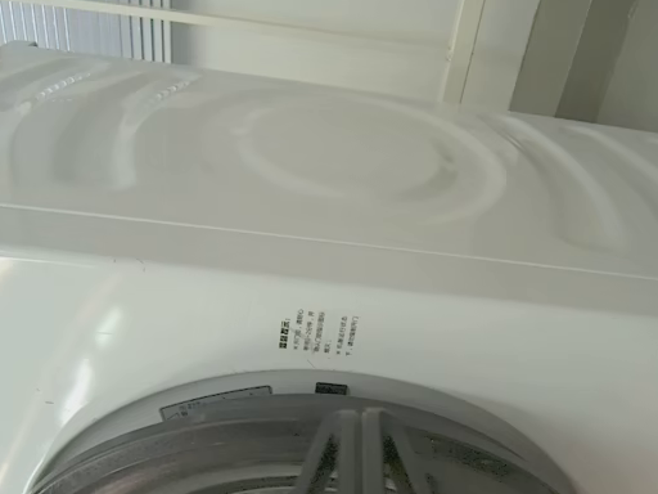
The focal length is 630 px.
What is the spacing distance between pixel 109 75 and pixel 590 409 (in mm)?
548

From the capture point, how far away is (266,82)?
2.279ft

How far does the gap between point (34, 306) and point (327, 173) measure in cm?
23.5

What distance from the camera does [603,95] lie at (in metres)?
1.02

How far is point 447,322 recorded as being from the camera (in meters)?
0.37

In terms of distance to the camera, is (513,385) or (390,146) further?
(390,146)

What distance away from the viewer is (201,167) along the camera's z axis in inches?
19.13

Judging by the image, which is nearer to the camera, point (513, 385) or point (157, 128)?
point (513, 385)

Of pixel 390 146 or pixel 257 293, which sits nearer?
pixel 257 293

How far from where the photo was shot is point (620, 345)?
374 mm

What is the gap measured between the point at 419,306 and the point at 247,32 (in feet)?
3.02

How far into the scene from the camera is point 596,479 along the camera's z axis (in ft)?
1.40

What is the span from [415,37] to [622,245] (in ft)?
2.63

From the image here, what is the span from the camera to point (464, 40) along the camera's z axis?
1.07 m

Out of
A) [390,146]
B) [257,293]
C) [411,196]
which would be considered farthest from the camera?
[390,146]

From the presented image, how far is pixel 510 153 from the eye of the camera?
59.3 cm

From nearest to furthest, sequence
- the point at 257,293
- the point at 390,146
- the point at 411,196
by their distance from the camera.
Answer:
the point at 257,293, the point at 411,196, the point at 390,146

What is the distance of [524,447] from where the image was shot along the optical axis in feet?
1.31

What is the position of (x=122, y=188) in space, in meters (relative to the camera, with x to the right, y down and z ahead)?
(-0.140, -0.039, 0.439)

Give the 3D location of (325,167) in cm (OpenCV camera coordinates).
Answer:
(-0.3, -6.1, 51.2)

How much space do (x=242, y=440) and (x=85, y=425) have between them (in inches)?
4.84

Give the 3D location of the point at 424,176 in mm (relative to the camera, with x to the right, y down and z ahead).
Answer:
(76, -55, 516)

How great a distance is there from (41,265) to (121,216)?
62 mm
